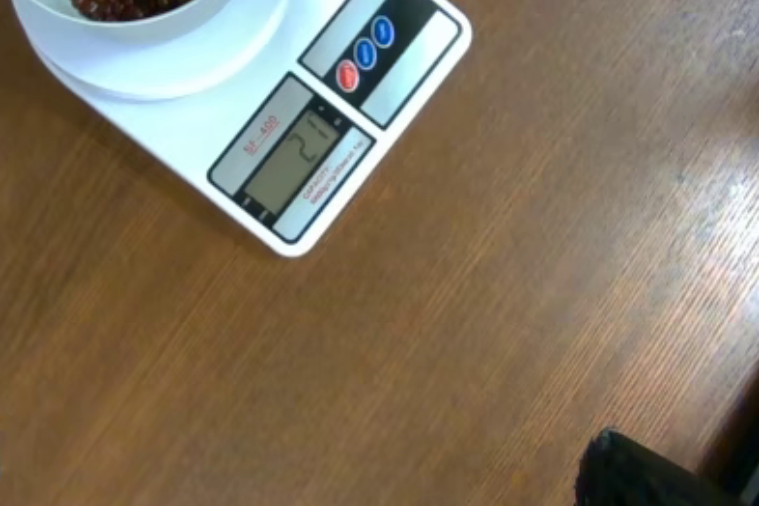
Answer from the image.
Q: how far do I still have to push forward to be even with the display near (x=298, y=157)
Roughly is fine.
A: 23 centimeters.
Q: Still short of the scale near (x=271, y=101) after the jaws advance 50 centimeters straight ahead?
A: No.
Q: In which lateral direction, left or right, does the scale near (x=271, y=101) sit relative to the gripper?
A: Left.
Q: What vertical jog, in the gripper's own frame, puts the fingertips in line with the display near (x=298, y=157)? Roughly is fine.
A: 3 centimeters down.
